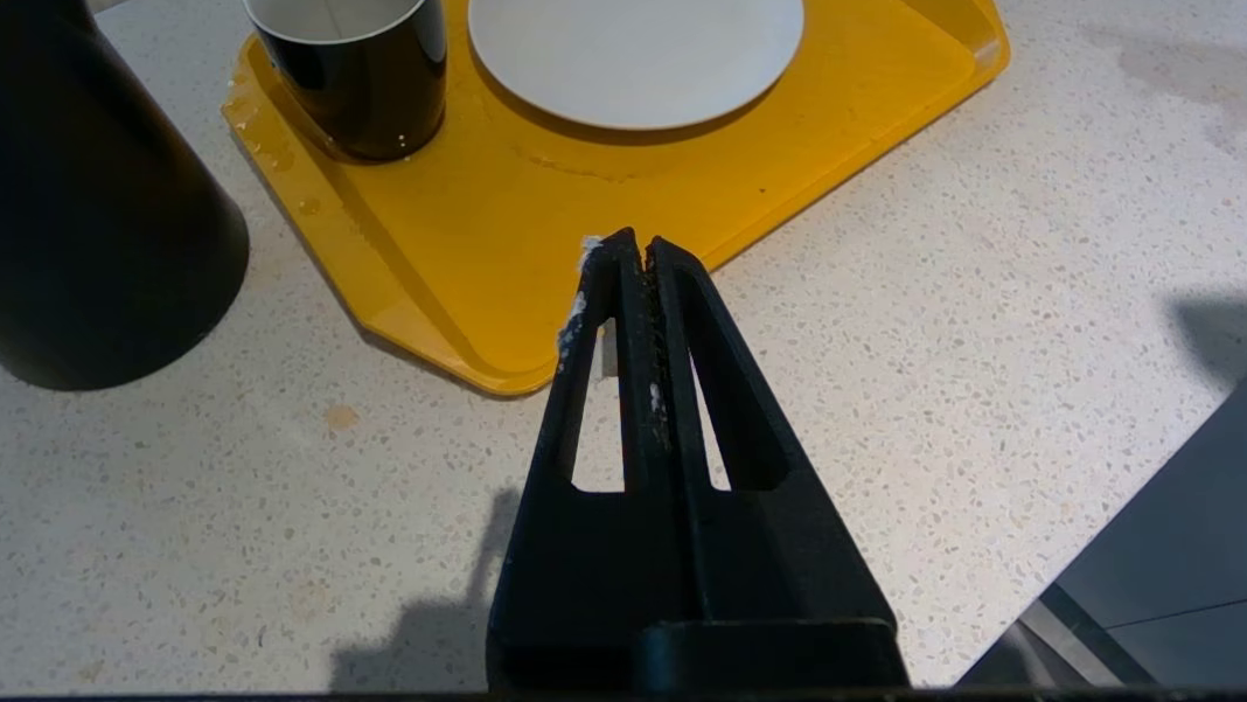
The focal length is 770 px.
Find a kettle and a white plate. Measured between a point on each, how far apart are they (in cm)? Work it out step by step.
Kettle: at (0, 165), depth ≈ 27.4 cm
White plate: at (635, 14), depth ≈ 49.0 cm
Difference in the image plane ≈ 28.2 cm
Depth difference = 49.0 - 27.4 = 21.6 cm
Total distance = √(difference in the image plane² + depth difference²) = √(28.2² + 21.6²) = 35.5 cm
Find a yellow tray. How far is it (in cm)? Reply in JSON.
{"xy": [454, 245], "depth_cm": 41.2}
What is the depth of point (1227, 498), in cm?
73.2
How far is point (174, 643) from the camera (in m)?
0.318
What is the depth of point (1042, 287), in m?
0.395
